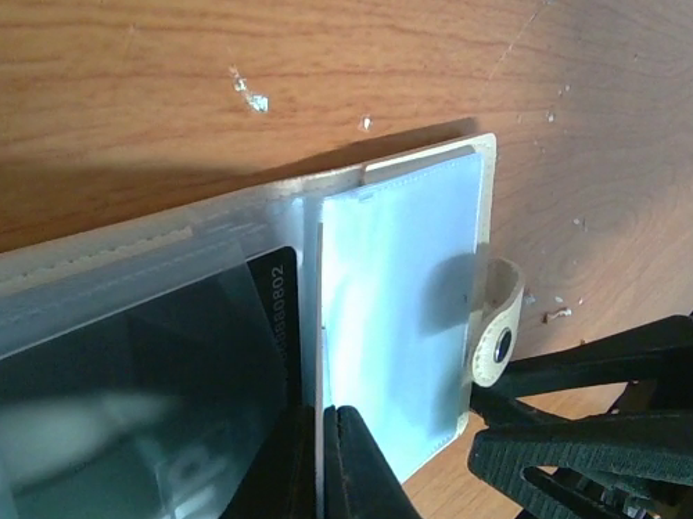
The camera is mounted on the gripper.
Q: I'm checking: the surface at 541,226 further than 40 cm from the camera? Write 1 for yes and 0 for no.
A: 0
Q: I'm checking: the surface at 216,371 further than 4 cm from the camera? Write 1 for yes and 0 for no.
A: 1
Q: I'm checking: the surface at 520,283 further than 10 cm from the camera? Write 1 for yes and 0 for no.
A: 1
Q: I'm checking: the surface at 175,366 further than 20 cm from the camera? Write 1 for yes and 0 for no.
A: 0
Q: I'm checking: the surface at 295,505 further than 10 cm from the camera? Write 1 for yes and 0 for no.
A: 0
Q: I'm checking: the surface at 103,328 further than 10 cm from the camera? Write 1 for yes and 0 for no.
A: 0
